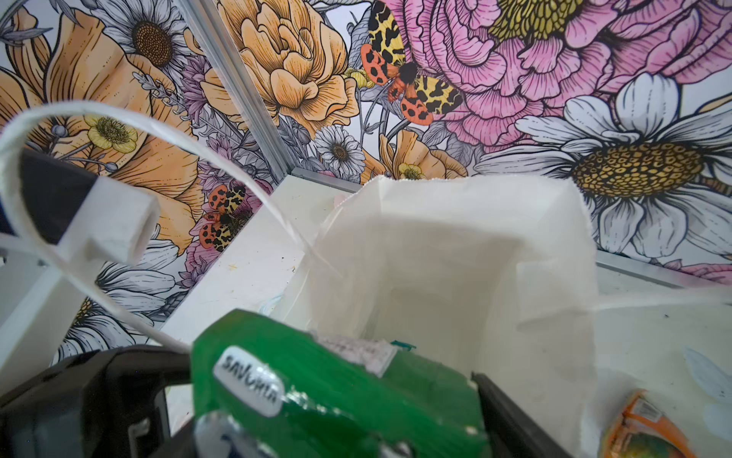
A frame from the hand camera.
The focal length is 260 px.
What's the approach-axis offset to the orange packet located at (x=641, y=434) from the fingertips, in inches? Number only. 2.7
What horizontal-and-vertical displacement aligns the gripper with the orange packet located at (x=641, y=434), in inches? right: 10.2, then down: 6.3
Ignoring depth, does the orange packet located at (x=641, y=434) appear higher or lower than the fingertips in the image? lower
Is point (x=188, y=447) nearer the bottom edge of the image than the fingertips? yes
